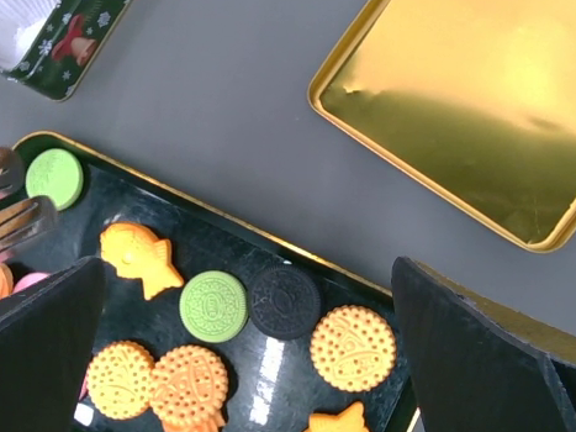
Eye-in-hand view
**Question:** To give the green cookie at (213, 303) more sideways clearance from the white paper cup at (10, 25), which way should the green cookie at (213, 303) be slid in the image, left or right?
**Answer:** right

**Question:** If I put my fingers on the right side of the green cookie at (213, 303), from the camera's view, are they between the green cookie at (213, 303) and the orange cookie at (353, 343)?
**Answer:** yes

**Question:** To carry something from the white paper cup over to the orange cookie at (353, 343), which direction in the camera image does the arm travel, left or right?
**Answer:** right

